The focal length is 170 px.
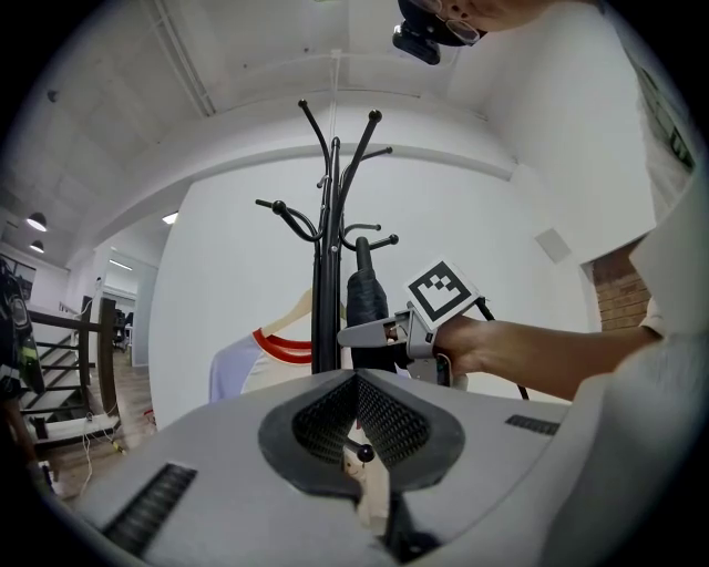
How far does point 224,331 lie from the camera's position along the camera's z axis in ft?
1.966

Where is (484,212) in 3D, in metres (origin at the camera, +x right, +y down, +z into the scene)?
(0.735, -0.402, 0.770)

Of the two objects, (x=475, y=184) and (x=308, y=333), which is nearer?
(x=308, y=333)

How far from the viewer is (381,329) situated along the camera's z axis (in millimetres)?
210

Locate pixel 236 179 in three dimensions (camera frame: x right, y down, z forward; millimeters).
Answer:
(-768, -666, 846)

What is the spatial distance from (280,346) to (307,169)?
949 millimetres

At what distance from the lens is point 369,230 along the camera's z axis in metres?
0.716

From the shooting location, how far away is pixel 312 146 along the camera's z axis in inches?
33.01

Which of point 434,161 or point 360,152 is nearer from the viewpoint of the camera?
point 360,152

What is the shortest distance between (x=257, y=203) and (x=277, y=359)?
0.395 metres

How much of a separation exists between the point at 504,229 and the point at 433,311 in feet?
3.307

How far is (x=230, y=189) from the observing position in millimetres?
824

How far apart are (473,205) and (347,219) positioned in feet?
2.365

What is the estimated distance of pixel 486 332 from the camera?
176 mm

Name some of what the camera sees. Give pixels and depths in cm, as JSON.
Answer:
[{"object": "pole", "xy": [325, 289], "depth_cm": 30.2}]

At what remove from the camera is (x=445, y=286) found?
0.580ft

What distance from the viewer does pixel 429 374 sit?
0.184m

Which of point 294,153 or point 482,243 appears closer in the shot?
point 482,243
